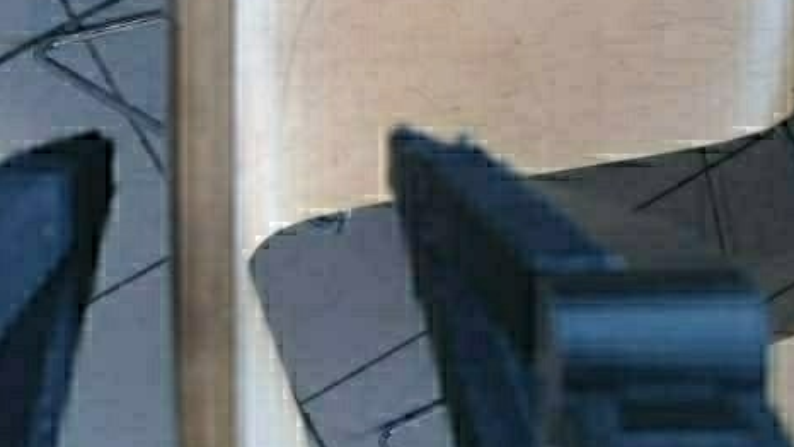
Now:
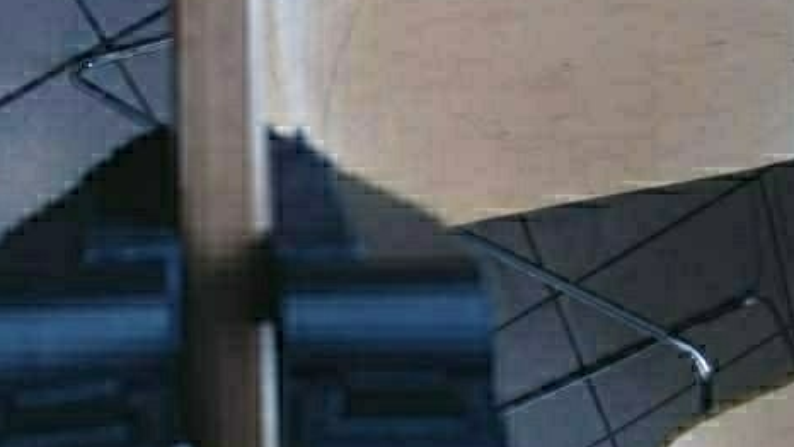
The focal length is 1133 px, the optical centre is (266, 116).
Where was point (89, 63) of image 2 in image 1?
[57, 42]
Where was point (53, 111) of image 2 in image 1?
[23, 86]
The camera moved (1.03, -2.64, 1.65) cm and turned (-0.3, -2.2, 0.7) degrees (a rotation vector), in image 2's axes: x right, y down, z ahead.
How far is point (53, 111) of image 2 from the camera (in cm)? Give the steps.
Match in image 1: (23, 86)
Lens distortion: small
Corrected for the turn = (23, 86) rotated by (0.3, 2.2, -0.7) degrees = (68, 83)
Disparity in y = 83 - 111 = -28 px
Pixels from centre = 83 - 116 = -33 px
Depth = (focal length * move down - pixels from centre * move ahead) / disparity = (1133 * (-2.64) - (-33) * 1.65) / (-28) = (-2991.12 - (-54.45)) / (-28) = -2936.67 / (-28) = 104.9 cm
